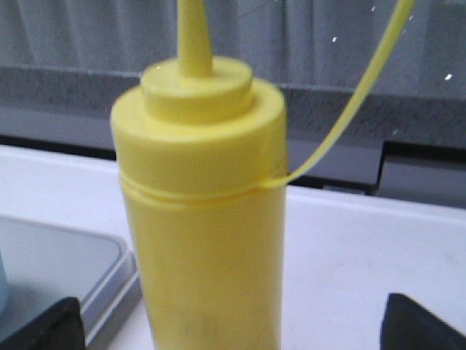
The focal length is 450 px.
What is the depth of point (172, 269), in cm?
15.3
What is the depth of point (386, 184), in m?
0.409
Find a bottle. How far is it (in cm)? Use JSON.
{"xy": [199, 131], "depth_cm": 13.5}
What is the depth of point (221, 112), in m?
0.140
